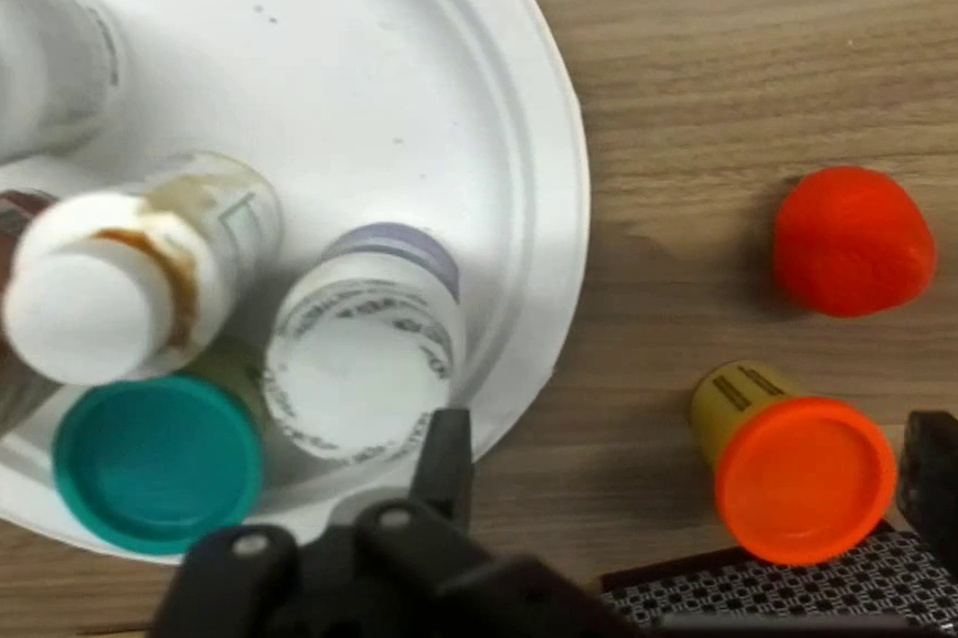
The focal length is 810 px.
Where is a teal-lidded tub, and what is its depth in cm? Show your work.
Location: (159, 465)
Opposite edges: (54, 484), (261, 451)
Size in pixels = √((261 - 54)² + (484 - 451)²) = 210 px
True size ≈ 5.1 cm
Depth = focal length × true size / size in pixels = 810 × 5.1 / 210 = 19.7 cm
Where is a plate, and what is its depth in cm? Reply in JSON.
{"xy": [355, 68], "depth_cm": 23.1}
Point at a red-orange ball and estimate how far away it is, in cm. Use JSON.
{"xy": [853, 241], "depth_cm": 22.2}
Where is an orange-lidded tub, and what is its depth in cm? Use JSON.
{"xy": [799, 476], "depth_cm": 23.1}
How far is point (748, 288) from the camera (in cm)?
26.8
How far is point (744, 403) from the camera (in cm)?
24.2
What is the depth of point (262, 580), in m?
0.10
